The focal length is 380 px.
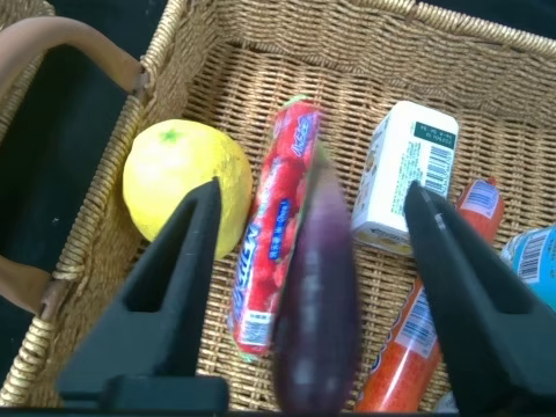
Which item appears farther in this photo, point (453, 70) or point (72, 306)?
point (453, 70)

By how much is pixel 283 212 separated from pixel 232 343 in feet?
0.277

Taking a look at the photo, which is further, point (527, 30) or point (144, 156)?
point (527, 30)

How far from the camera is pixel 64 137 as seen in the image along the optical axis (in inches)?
9.79

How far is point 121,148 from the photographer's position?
177 millimetres

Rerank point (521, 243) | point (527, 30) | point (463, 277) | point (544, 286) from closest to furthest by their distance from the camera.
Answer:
point (463, 277)
point (544, 286)
point (521, 243)
point (527, 30)

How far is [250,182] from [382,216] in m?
0.072

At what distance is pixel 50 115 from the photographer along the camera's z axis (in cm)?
25.2

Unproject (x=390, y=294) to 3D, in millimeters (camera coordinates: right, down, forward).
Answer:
(70, 53, 231)

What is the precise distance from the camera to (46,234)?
0.230 metres

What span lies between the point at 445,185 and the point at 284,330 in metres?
0.117

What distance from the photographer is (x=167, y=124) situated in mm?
174

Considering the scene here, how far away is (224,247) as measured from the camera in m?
0.190

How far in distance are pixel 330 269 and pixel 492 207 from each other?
0.111 metres

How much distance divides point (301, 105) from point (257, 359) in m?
0.146

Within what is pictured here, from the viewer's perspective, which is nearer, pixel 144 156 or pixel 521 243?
pixel 144 156

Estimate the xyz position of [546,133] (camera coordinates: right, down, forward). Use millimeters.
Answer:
(202, -56, 278)

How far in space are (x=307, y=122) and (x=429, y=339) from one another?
0.133 meters

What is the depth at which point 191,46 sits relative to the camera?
0.233m

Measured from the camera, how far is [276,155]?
20.4cm

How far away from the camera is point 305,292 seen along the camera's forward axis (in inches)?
7.28

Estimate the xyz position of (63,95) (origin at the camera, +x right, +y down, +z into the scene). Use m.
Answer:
(-0.146, -0.077, 0.257)

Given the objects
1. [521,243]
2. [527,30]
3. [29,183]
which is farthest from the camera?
[527,30]
